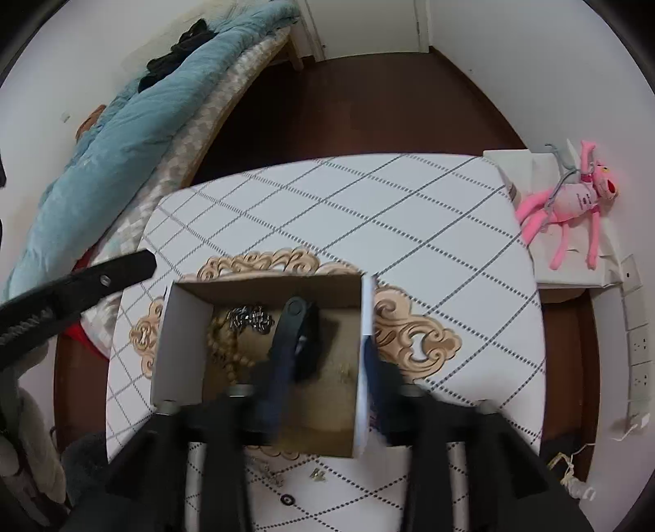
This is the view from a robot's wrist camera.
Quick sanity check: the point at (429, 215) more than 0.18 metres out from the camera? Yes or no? Yes.
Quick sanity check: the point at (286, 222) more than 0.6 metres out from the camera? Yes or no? No.
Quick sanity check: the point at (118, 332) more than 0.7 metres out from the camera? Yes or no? No.
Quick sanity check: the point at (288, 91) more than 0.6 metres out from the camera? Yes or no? Yes.
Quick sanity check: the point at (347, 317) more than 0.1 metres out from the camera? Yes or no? Yes.
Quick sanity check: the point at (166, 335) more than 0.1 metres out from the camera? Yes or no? Yes.
